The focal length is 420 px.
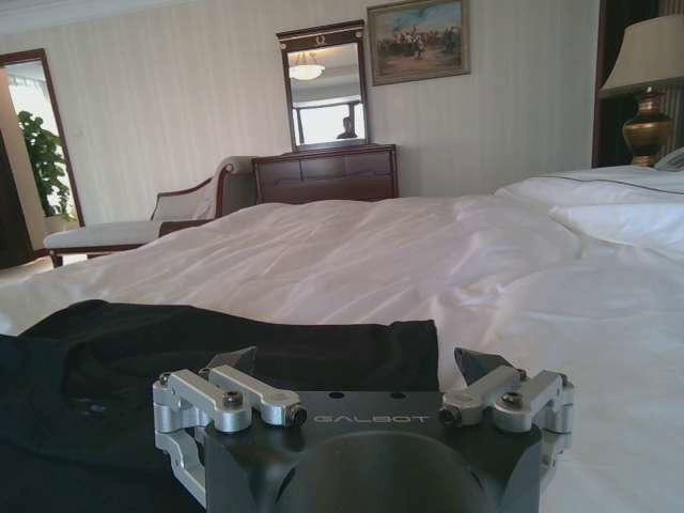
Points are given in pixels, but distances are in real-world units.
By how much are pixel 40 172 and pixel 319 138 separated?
338.7cm

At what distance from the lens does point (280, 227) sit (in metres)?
1.216

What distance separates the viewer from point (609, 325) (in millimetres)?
435

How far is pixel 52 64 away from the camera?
157.33 inches

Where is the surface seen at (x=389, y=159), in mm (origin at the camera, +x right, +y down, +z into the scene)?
(403, -773, 3211)

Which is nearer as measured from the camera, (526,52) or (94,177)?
(526,52)

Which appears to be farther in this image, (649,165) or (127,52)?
(127,52)

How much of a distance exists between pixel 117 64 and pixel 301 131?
1889 millimetres

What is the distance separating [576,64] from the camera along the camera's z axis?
3250mm

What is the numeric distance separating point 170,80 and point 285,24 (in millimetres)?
1194

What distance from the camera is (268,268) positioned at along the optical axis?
77.4 centimetres

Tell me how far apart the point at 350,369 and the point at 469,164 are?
3.493 metres

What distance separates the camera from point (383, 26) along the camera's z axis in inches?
134.29

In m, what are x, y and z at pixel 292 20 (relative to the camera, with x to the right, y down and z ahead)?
(-0.381, -2.040, 3.528)

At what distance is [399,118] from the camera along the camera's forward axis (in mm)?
3581

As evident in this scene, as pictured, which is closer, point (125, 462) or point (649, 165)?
point (125, 462)

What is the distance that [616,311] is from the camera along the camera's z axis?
18.11 inches

